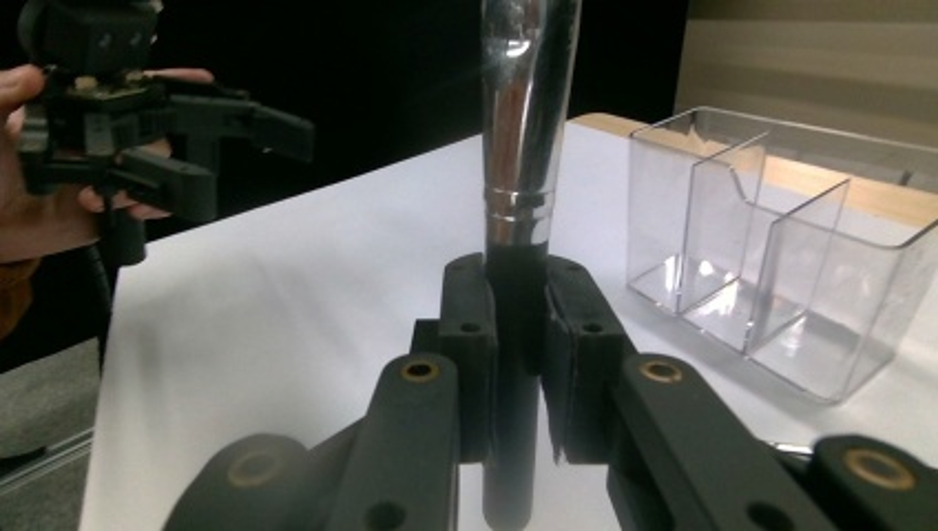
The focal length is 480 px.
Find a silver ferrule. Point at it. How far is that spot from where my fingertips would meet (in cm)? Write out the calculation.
Where the fingertips would meet: pixel (506, 292), depth ≈ 11.2 cm
Silver ferrule: pixel (509, 94), depth ≈ 7.1 cm
Forward = object depth - fingertip depth = 7.1 - 11.2 = -4.1 cm
Right of the fingertips ≈ -0.3 cm
Down from the fingertips ≈ -3.2 cm
Total distance = sqrt(forward^2 + right^2 + down^2) = sqrt((-4.1)^2 + (-0.3)^2 + (-3.2)^2) = 5.2 cm
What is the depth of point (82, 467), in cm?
106.9
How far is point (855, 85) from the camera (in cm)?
118.8
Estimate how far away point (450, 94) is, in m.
0.902
